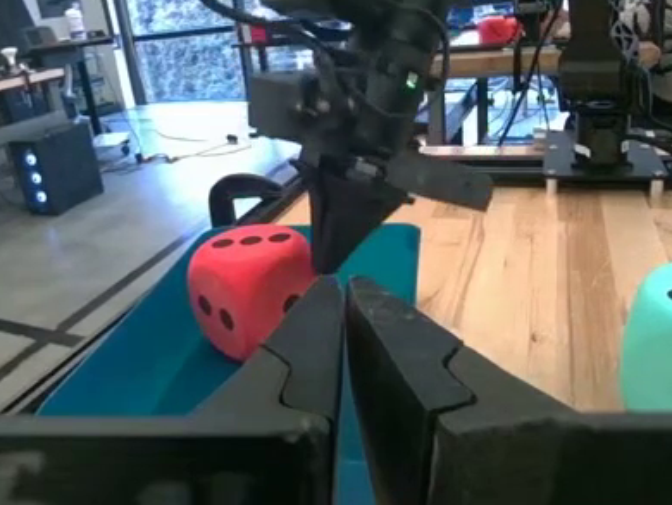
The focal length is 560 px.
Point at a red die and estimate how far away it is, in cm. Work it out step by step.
Pixel: (252, 274)
Edge pixels: (203, 330), (285, 228)
Size in the image = sqrt((285 - 203)^2 + (330 - 228)^2) = 131 px
True size ≈ 10.0 cm
Distance from the camera = focal length * true size / size in the image = 560 * 10.0 / 131 = 42.7 cm
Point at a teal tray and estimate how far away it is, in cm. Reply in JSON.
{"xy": [152, 369], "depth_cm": 39.1}
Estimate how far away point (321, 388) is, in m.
0.06
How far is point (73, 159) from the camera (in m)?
3.59
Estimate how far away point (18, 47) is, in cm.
372.6
